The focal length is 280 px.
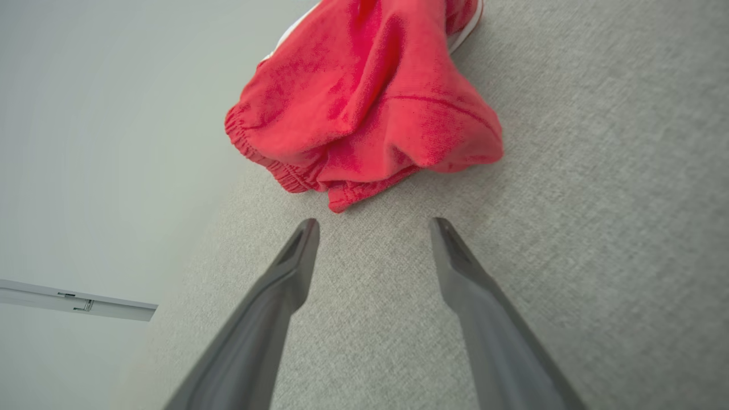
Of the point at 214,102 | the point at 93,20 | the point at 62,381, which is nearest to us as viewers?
the point at 93,20

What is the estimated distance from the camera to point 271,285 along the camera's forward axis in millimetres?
76

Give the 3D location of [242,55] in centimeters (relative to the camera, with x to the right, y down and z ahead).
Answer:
(-23.1, -28.1, 52.5)

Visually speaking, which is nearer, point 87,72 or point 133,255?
point 87,72

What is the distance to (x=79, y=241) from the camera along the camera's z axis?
0.591 metres

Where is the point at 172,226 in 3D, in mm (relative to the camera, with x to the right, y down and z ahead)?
(-461, 56, 668)

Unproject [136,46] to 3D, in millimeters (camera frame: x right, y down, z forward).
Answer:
(-382, -263, 452)

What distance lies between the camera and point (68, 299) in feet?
2.130

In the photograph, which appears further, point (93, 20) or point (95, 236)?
point (95, 236)

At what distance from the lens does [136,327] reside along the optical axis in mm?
775

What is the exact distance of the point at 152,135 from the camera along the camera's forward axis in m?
0.539

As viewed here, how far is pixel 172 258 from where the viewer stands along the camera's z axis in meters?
0.706

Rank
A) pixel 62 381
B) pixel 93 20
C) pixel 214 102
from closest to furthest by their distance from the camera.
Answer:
pixel 93 20
pixel 214 102
pixel 62 381

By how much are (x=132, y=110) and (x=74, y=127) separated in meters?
0.100

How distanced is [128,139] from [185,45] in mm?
212

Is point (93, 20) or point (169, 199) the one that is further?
point (169, 199)

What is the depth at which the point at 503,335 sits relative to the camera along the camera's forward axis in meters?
0.061

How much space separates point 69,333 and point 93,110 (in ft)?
2.064

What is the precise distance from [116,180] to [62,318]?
0.435 metres

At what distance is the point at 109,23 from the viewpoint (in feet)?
1.373

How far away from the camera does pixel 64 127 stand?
46.8 cm

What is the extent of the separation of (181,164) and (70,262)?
354mm

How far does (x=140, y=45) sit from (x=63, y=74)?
13.0 centimetres
